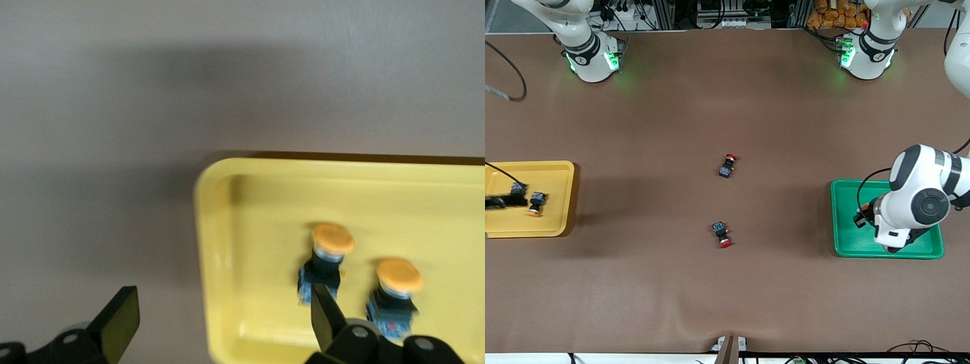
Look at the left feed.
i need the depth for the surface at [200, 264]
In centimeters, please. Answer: Roughly 32.8 cm from the viewpoint.
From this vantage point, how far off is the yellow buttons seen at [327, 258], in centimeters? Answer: It's roughly 27.0 cm from the lens.
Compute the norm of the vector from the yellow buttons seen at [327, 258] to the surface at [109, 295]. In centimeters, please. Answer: Around 27.4 cm.
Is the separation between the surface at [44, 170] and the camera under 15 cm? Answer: No
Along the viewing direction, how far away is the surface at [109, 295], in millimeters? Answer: I'd say 366 mm.
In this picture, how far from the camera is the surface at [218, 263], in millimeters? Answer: Estimated at 299 mm.
